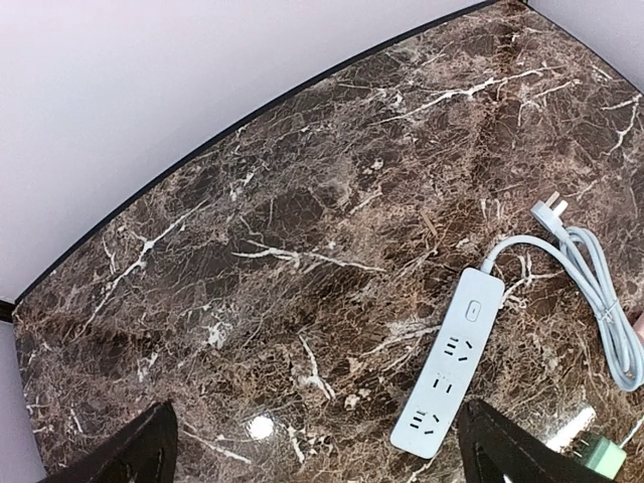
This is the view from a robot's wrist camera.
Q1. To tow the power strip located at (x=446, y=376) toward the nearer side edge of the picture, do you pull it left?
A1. No

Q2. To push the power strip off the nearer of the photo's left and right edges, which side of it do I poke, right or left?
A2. Left

